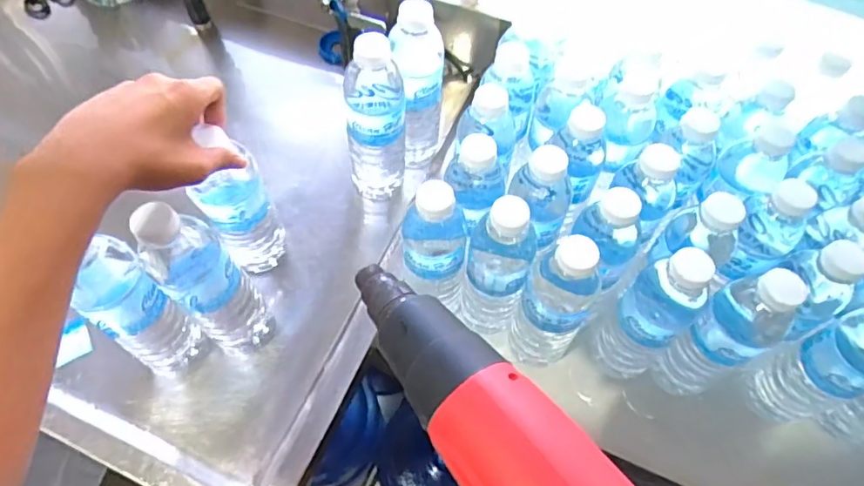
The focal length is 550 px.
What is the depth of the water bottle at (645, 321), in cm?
50.3
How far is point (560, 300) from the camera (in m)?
0.486
